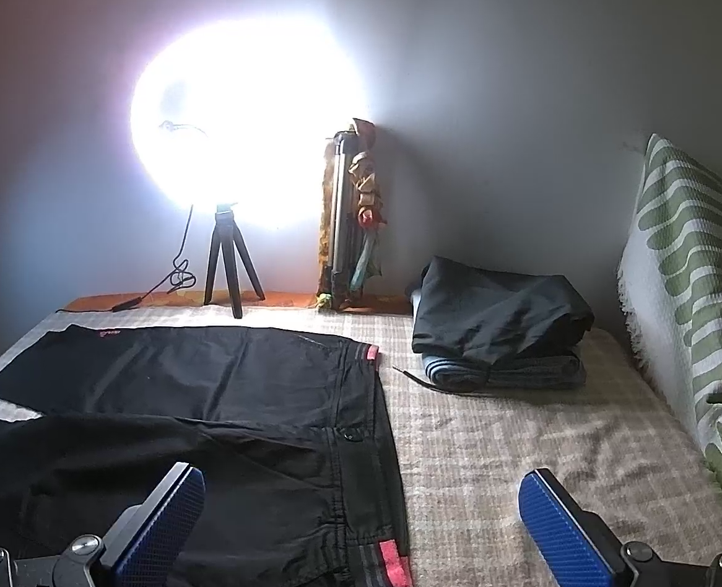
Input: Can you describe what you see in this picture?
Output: Black trousers are spread on a plaid-covered surface between two blue-padded gripper fingers, with a pile of folded clothes, a bright light, a small black tripod and a green-and-white patterned cushion beyond them.
Input: Of the waistband near (386, 483) and point (659, 328), which one is farther from the camera?
Output: point (659, 328)
Input: Estimate, in the real 3D scene, the distance from the waistband near (386, 483) to the small tripod near (228, 273). I need it in metres.
Output: 0.459 meters
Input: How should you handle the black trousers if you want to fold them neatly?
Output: Grip an edge gently and smooth out wrinkles.
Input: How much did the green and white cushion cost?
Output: I can't tell its price from the photo.
Input: Depth to point (67, 310), please. I need it in metres.
Output: 0.704 meters
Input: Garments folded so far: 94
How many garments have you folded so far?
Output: 94 garments
